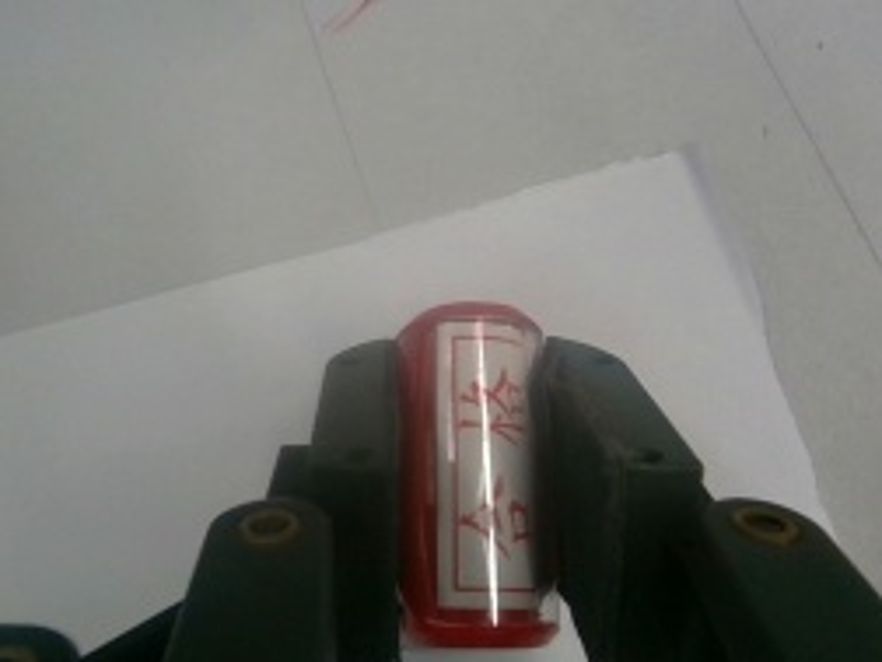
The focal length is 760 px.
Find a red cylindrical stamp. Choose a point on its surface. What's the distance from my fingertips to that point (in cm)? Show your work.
Where the fingertips would meet: pixel (461, 407), depth ≈ 11.2 cm
Red cylindrical stamp: pixel (477, 576), depth ≈ 8.6 cm
Forward = object depth − fingertip depth = 8.6 − 11.2 = -2.6 cm
Right of the fingertips ≈ 0.0 cm
Down from the fingertips ≈ 1.7 cm
Straight-line distance = √(forward² + right² + down²) = √((-2.6)² + 0.0² + 1.7²) = 3.1 cm
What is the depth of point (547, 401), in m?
0.10
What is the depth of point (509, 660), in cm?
12.5
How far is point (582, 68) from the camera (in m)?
0.16
